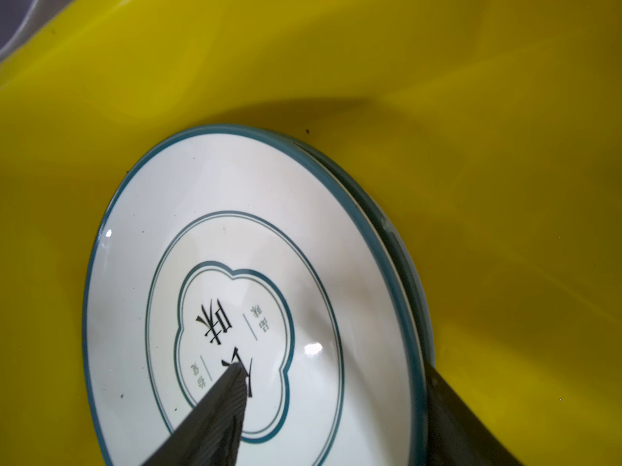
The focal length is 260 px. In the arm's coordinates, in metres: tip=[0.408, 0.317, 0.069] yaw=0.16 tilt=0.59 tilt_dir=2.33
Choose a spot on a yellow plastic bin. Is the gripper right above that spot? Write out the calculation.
Yellow plastic bin: pixel (521, 177)
Going straight down, the gripper lands at: (333, 365)
Offset right in the image ≈ 0.074 m
Offset up in the image ≈ 0.071 m
Image right, in the arm's axes = (cos(yaw), sin(yaw)) = (cos(0.16), sin(0.16)) = (0.987, 0.159)
Image up, in the arm's axes = (-sin(yaw), cos(yaw)) = (-0.159, 0.987)
Move = offset right * image right + offset up * image up = 0.074 * (0.987, 0.159) + 0.071 * (-0.159, 0.987) = (0.062, 0.082) m
New position = tip + move = (0.408, 0.317) + (0.062, 0.082) = (0.470, 0.399) m
Length of the move = sqrt(0.062^2 + 0.082^2) = 0.103 m
Lined up (within 0.02 m)? 0.103 >= 0.02, so no
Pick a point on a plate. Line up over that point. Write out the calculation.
Plate: pixel (247, 264)
Going straight down, the gripper lands at: (333, 365)
Offset right in the image ≈ -0.044 m
Offset up in the image ≈ 0.034 m
Image right, in the arm's axes = (cos(yaw), sin(yaw)) = (cos(0.16), sin(0.16)) = (0.987, 0.159)
Image up, in the arm's axes = (-sin(yaw), cos(yaw)) = (-0.159, 0.987)
Move = offset right * image right + offset up * image up = -0.044 * (0.987, 0.159) + 0.034 * (-0.159, 0.987) = (-0.049, 0.027) m
New position = tip + move = (0.408, 0.317) + (-0.049, 0.027) = (0.359, 0.344) m
Length of the move = sqrt((-0.049)^2 + 0.027^2) = 0.056 m
Lined up already (within 0.02 m)? 0.056 >= 0.02, so no
